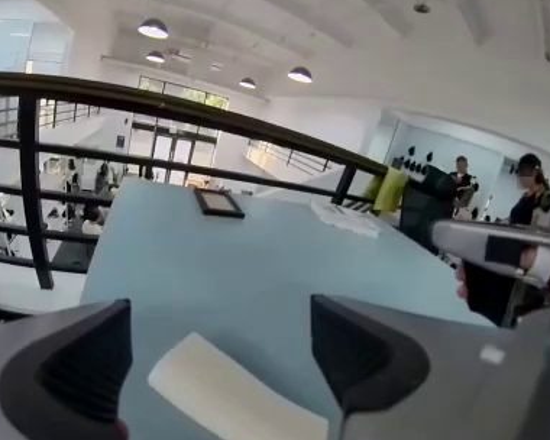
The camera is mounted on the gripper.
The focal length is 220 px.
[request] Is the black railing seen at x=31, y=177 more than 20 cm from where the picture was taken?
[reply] yes
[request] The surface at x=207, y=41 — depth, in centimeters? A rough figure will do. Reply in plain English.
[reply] The camera is separated from the surface at x=207, y=41 by 441 cm.
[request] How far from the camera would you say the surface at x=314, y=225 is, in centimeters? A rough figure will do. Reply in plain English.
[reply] The surface at x=314, y=225 has a depth from the camera of 72 cm.
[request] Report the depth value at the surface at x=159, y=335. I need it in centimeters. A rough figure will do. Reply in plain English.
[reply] The depth of the surface at x=159, y=335 is 21 cm.
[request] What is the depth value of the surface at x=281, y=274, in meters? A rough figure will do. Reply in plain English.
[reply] From where the picture was taken, the surface at x=281, y=274 is about 0.41 m away.
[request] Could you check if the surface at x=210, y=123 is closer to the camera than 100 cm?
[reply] yes
